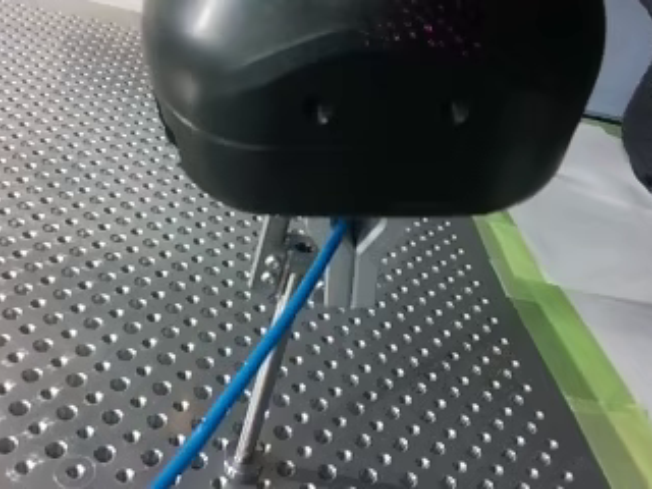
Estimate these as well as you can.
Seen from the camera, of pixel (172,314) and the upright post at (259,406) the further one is pixel (172,314).
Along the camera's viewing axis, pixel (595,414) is thirty-seven centimetres out.
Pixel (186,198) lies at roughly forty-five centimetres from the camera.
